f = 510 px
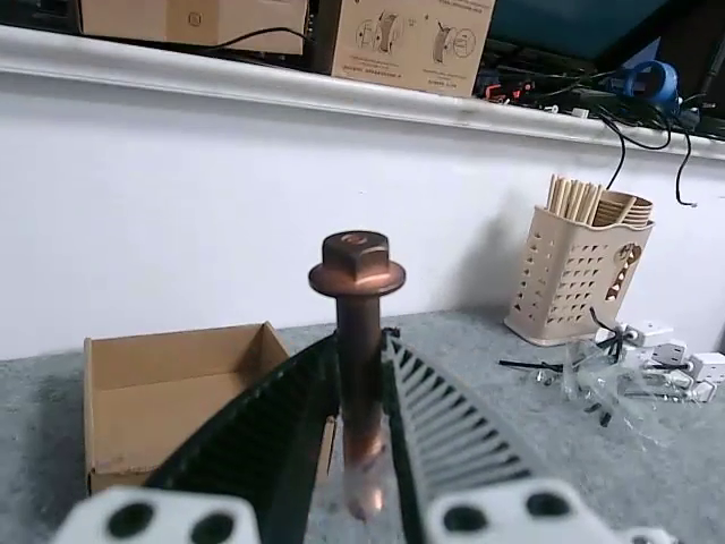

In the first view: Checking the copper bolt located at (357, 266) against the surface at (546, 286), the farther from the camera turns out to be the surface at (546, 286).
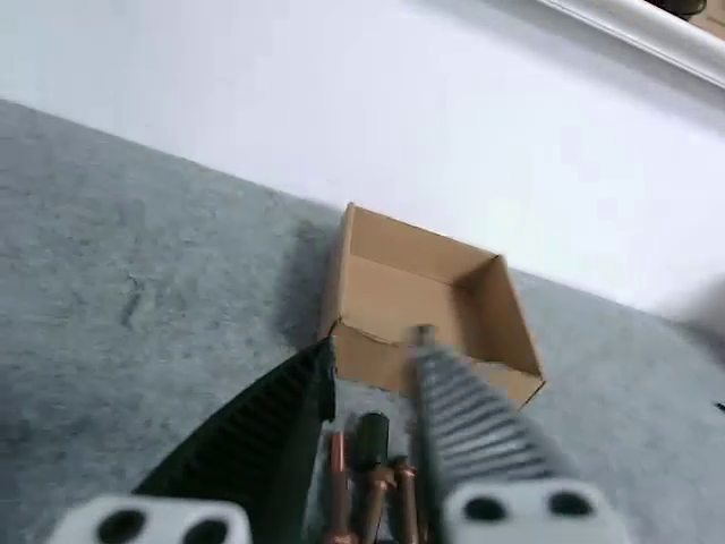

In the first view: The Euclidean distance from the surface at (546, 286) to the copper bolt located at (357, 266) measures 23 inches.
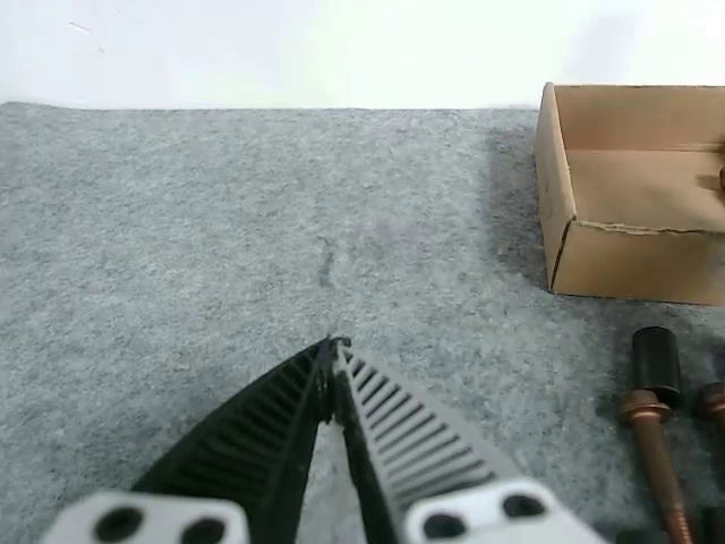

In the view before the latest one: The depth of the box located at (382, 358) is 13 inches.
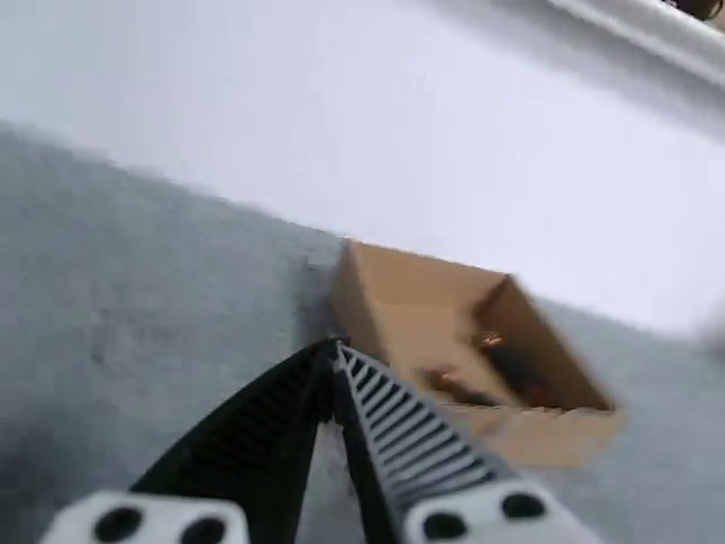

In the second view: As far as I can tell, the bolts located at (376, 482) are 11 inches from the camera.
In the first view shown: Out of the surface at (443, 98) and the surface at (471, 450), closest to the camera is the surface at (471, 450).
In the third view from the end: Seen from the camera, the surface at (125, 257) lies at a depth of 14 inches.
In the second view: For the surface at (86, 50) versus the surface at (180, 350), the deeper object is the surface at (86, 50).
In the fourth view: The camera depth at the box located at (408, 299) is 16 inches.
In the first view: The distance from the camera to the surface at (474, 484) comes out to 3 inches.
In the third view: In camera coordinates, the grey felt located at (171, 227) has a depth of 14 inches.
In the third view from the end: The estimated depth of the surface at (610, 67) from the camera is 17 inches.
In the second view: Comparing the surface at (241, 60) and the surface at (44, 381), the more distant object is the surface at (241, 60).
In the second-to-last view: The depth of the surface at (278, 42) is 17 inches.
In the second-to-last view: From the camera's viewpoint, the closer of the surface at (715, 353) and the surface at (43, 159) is the surface at (715, 353).
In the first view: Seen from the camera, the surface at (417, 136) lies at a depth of 23 inches.
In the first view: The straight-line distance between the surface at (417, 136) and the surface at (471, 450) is 21 inches.
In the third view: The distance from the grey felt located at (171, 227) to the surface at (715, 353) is 13 inches.
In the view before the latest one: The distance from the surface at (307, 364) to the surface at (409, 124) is 13 inches.
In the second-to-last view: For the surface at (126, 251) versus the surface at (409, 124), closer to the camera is the surface at (126, 251).
